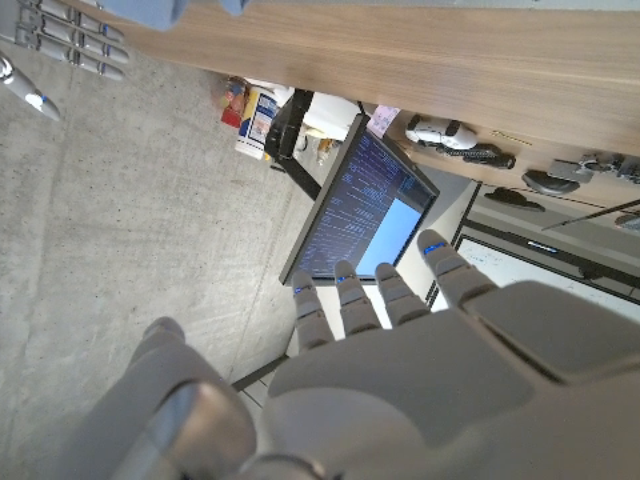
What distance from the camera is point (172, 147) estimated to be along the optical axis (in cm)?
103.2

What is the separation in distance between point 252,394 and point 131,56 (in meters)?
1.883

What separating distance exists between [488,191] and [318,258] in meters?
1.521

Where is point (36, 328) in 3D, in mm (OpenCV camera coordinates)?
(-885, 254, 818)

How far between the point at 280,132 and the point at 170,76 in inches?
16.49

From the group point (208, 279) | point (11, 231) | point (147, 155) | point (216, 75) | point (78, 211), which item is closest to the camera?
point (11, 231)

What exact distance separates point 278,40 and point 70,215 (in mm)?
797

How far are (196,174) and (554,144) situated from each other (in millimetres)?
1089

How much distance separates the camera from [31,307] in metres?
0.789

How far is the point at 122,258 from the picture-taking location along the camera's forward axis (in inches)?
38.96

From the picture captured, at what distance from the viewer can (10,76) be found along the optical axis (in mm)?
362

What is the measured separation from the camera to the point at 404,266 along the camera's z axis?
2275mm

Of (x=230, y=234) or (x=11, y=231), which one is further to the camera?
(x=230, y=234)

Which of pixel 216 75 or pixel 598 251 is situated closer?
pixel 216 75

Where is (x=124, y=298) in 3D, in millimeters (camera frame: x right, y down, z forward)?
(-754, 205, 1051)

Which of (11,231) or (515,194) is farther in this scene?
(515,194)

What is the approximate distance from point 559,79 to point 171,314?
4.614 feet

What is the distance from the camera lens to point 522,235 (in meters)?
1.834

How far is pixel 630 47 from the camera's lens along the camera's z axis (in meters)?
0.263

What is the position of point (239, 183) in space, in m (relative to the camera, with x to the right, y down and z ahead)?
(-0.393, -0.248, 1.394)

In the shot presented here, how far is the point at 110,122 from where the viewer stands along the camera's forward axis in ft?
2.726

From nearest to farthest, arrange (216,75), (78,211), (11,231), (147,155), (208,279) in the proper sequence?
(11,231), (78,211), (147,155), (216,75), (208,279)

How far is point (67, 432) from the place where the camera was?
1.014m
